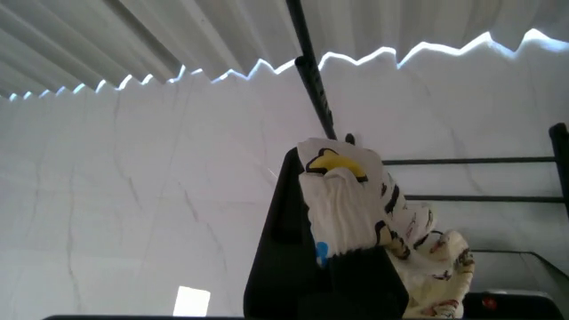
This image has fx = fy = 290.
Q: is the camera less than 3 metres away from the spot at pixel x=14, y=273
A: Yes
Q: Say which is nearer to the lens: the spot at pixel x=204, y=231 or the spot at pixel x=36, y=44.
A: The spot at pixel x=204, y=231
Q: What depth would a depth sensor at the camera report for the spot at pixel x=122, y=109?
A: ~1.73 metres
